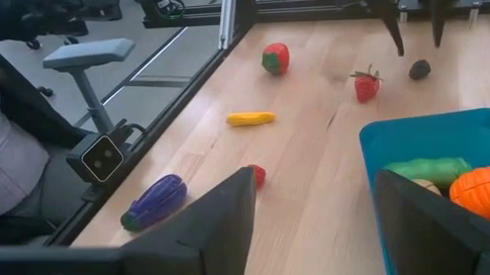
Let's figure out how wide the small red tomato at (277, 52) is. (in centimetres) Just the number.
4

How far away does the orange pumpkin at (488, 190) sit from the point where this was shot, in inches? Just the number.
10

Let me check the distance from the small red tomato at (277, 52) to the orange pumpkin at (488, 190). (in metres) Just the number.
0.35

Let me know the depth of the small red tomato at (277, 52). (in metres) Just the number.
0.51

